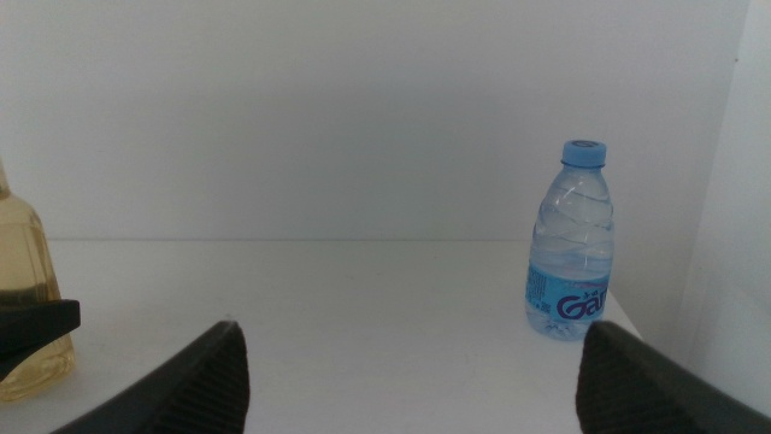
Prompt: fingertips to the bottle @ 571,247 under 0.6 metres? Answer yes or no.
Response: yes

